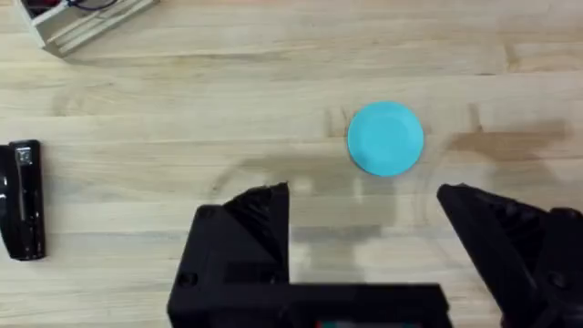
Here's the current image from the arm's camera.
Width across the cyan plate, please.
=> 4.5in
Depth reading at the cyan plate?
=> 19.9in
